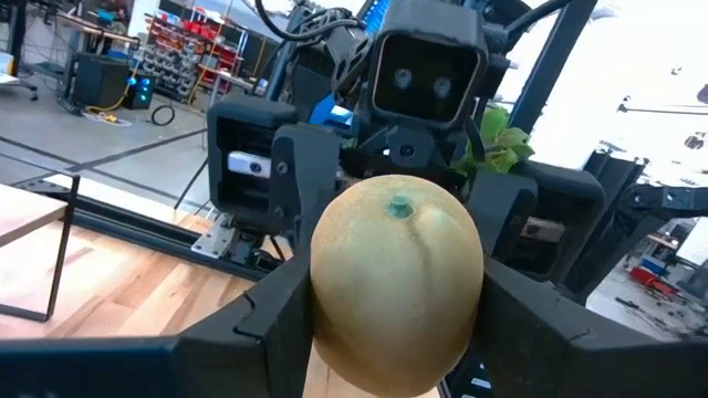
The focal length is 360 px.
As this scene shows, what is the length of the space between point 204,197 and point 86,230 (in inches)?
96.21

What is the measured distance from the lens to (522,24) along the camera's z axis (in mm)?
200

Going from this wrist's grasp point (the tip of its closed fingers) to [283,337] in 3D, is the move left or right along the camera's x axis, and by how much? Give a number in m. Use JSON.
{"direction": "left", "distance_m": 0.024}

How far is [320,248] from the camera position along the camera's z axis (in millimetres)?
88

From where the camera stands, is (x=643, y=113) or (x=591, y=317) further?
(x=643, y=113)

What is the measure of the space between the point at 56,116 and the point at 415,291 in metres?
4.238

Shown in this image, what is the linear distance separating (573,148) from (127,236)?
4309mm

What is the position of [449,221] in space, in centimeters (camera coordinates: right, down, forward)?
(2.2, 0.5, 8.6)

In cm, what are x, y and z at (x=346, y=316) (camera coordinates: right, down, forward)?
(-0.2, 2.6, 8.2)

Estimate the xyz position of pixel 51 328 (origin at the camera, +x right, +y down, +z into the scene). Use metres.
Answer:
(-0.342, 0.141, 0.396)

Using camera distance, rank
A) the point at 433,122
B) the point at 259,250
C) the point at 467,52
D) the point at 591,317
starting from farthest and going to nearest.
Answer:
the point at 259,250 > the point at 433,122 > the point at 467,52 > the point at 591,317

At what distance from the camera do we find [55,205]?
1.184 feet

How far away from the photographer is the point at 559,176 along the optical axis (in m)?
0.164

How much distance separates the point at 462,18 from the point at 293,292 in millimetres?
141

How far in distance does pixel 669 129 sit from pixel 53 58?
249.75 inches

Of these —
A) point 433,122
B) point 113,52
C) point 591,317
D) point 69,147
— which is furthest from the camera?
point 113,52

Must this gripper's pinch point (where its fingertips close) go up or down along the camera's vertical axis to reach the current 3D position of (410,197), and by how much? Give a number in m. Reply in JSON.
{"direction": "up", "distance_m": 0.020}

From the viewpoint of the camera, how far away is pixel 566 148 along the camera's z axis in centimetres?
387.8

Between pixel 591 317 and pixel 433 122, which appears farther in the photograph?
pixel 433 122

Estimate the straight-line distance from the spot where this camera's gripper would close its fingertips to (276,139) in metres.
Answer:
0.079

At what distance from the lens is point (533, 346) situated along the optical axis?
0.067 metres

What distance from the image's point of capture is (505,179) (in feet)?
0.510

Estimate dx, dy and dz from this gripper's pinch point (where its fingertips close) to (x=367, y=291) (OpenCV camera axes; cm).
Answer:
(-0.8, 0.1, -2.9)

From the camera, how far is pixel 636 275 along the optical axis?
4.168 metres

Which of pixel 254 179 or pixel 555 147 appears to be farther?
pixel 555 147

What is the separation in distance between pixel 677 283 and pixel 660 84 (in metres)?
2.169

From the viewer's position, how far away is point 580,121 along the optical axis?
3.809m
